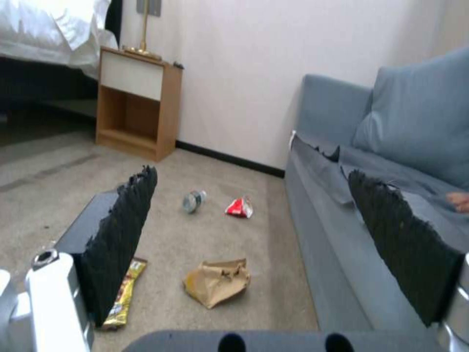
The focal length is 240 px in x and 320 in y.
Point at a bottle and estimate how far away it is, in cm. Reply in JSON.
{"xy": [193, 199], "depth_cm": 98.8}
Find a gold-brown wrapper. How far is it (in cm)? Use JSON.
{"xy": [116, 319], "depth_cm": 50.7}
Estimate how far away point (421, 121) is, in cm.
107.4
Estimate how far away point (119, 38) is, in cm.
172.4
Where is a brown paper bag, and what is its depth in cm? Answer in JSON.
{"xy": [210, 284], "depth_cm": 62.4}
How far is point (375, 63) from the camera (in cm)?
159.7
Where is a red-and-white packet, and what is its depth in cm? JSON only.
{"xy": [240, 208], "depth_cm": 110.4}
